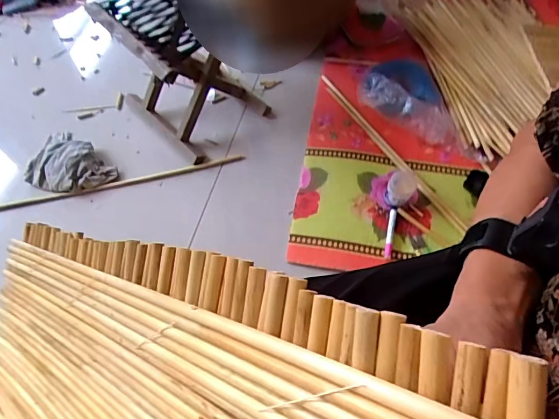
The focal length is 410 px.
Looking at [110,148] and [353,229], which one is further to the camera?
[110,148]

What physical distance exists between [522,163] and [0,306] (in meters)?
0.538

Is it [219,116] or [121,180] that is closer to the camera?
[121,180]

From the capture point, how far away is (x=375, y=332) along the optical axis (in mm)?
153

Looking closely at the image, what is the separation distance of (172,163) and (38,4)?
25.46 inches

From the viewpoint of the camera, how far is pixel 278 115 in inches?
37.64

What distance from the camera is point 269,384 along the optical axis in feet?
0.581

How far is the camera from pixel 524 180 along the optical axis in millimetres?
342

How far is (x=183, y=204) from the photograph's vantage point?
0.922m

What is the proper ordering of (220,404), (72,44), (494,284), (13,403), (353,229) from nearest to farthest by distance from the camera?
1. (220,404)
2. (494,284)
3. (13,403)
4. (353,229)
5. (72,44)

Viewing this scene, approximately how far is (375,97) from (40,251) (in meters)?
0.722

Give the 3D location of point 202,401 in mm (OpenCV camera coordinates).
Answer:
(-38, 95, 206)

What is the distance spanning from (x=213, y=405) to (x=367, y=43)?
1039 mm

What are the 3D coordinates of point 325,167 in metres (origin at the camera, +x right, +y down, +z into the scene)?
(0.097, -0.088, 0.875)

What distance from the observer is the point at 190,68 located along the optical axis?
793mm

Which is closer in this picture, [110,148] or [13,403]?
[13,403]

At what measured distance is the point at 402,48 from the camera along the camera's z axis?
1.070m

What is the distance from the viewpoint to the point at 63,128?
0.915 meters

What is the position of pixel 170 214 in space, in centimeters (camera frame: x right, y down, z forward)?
(-24.6, 1.0, 93.4)

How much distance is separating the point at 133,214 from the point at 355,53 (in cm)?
65.6

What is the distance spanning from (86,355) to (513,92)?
963 millimetres

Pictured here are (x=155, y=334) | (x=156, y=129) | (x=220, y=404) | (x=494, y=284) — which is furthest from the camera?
(x=156, y=129)

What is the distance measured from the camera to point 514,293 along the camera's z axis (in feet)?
0.883
